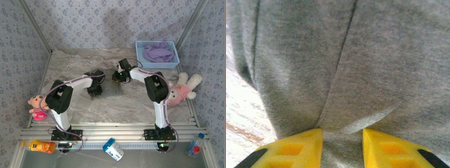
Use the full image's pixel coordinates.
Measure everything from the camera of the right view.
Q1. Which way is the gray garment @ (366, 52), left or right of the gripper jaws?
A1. right

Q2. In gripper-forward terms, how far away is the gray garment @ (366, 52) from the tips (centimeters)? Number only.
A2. 1.5

